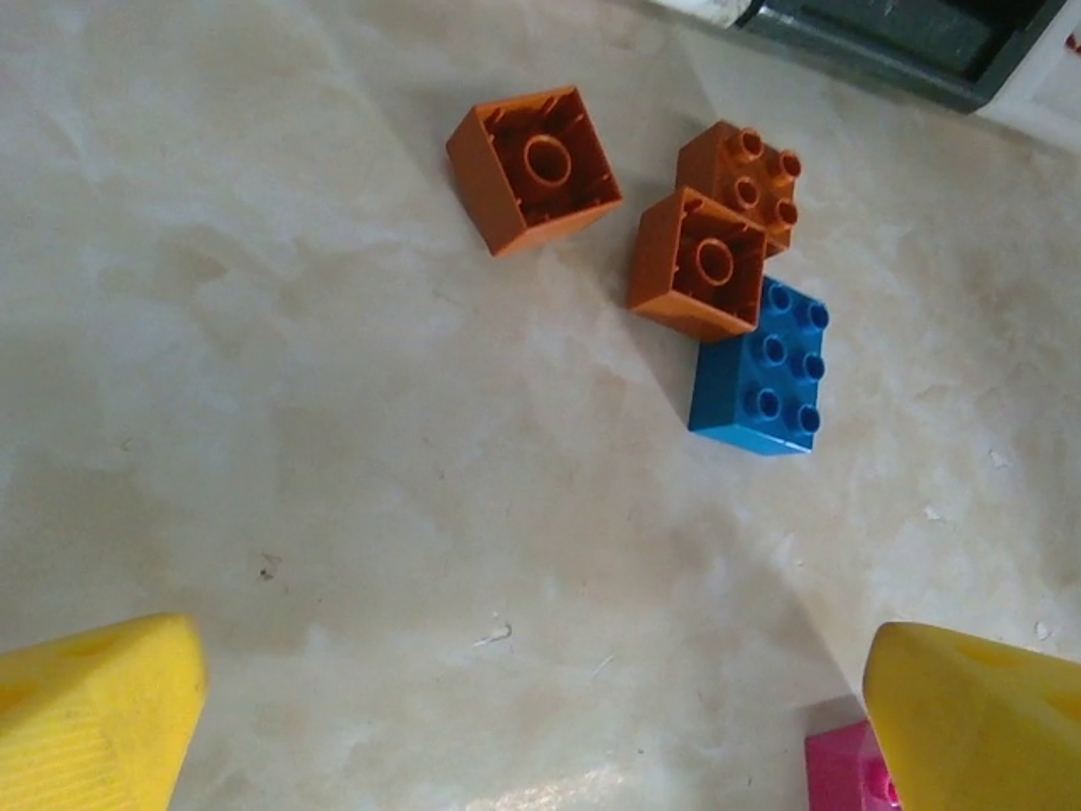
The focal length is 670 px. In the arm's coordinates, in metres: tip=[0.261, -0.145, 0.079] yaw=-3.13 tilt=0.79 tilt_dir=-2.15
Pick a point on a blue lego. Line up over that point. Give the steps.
Blue lego: at (755, 381)
Where the gripper would land: (391, 606)
Error right in the picture: about 0.097 m
Error up in the picture: about 0.059 m
Picture right, in the arm's axes = (cos(yaw), sin(yaw)) = (cos(-3.13), sin(-3.13)) = (-1.000, -0.012)
Picture up, in the arm's axes = (-sin(yaw), cos(yaw)) = (0.012, -1.000)
Move = error right * picture right + error up * picture up = 0.097 * (-1.000, -0.012) + 0.059 * (0.012, -1.000) = (-0.096, -0.060) m
New position = tip + move = (0.261, -0.145) + (-0.096, -0.060) = (0.165, -0.205) m
Length of the move = sqrt((-0.096)^2 + (-0.060)^2) = 0.113 m
Lined up before moving (within 0.02 m)? 0.113 >= 0.02, so no
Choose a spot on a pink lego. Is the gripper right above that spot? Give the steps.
Pink lego: at (847, 767)
Where the gripper would land: (391, 606)
Error right in the picture: about 0.133 m
Error up in the picture: about -0.052 m
Picture right, in the arm's axes = (cos(yaw), sin(yaw)) = (cos(-3.13), sin(-3.13)) = (-1.000, -0.012)
Picture up, in the arm's axes = (-sin(yaw), cos(yaw)) = (0.012, -1.000)
Move = error right * picture right + error up * picture up = 0.133 * (-1.000, -0.012) + (-0.052) * (0.012, -1.000) = (-0.134, 0.050) m
New position = tip + move = (0.261, -0.145) + (-0.134, 0.050) = (0.127, -0.095) m
Length of the move = sqrt((-0.134)^2 + 0.050^2) = 0.143 m
Lined up (within 0.02 m)? 0.143 >= 0.02, so no
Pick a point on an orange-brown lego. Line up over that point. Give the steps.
Orange-brown lego: at (534, 178)
Where the gripper would land: (391, 606)
Error right in the picture: about 0.023 m
Error up in the picture: about 0.100 m
Picture right, in the arm's axes = (cos(yaw), sin(yaw)) = (cos(-3.13), sin(-3.13)) = (-1.000, -0.012)
Picture up, in the arm's axes = (-sin(yaw), cos(yaw)) = (0.012, -1.000)
Move = error right * picture right + error up * picture up = 0.023 * (-1.000, -0.012) + 0.100 * (0.012, -1.000) = (-0.022, -0.100) m
New position = tip + move = (0.261, -0.145) + (-0.022, -0.100) = (0.239, -0.245) m
Length of the move = sqrt((-0.022)^2 + (-0.100)^2) = 0.102 m
Lined up before moving (within 0.02 m)? 0.102 >= 0.02, so no
